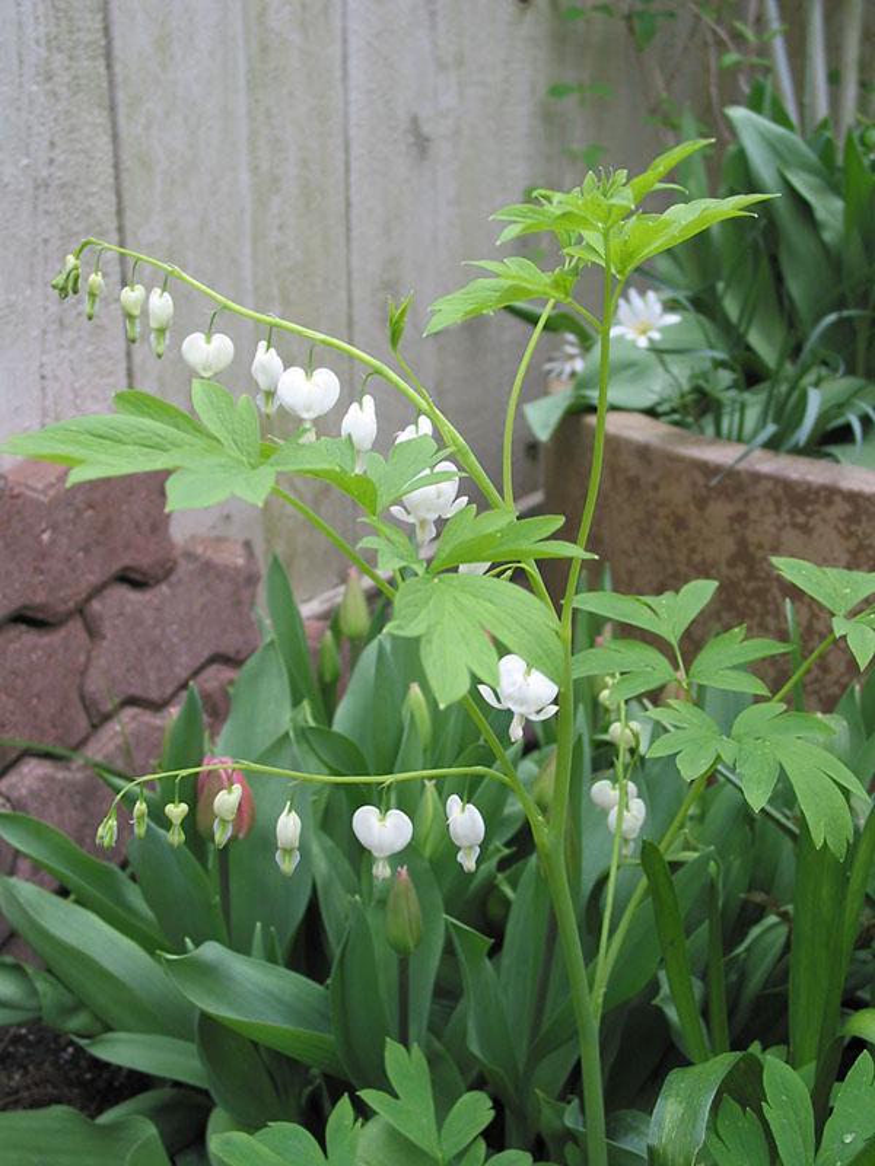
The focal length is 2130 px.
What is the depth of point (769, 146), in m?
2.069
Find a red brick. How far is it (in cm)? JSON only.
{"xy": [171, 627], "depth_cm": 178.3}
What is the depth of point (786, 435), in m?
1.949
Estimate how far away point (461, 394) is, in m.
2.311
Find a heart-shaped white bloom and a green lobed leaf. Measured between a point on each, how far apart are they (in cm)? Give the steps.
Heart-shaped white bloom: at (521, 693), depth ≈ 108.4 cm
Green lobed leaf: at (471, 627), depth ≈ 92.6 cm
Gap across the image ≈ 4.6 cm
Depth gap = 108.4 − 92.6 = 15.8 cm
Total distance = √(gap across the image² + depth gap²) = √(4.6² + 15.8²) = 16.5 cm
